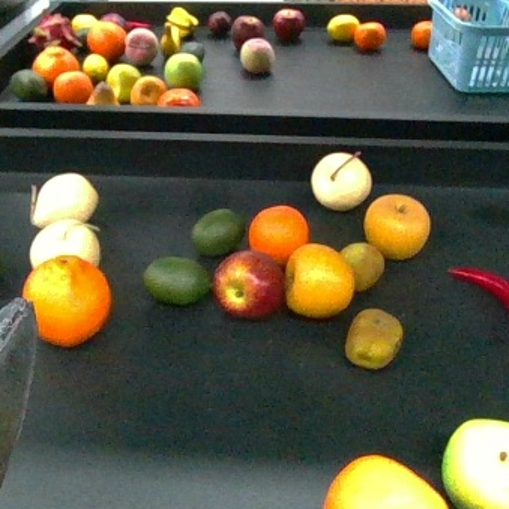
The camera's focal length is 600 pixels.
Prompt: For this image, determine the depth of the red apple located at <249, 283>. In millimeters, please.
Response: The red apple located at <249, 283> sits about 677 millimeters away.

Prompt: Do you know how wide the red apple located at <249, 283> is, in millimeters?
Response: About 82 millimeters.

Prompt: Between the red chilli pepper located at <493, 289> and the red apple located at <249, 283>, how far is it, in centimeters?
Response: Around 31.5 centimeters, point to point.

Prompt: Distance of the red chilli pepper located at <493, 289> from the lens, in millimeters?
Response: The camera is 745 millimeters from the red chilli pepper located at <493, 289>.

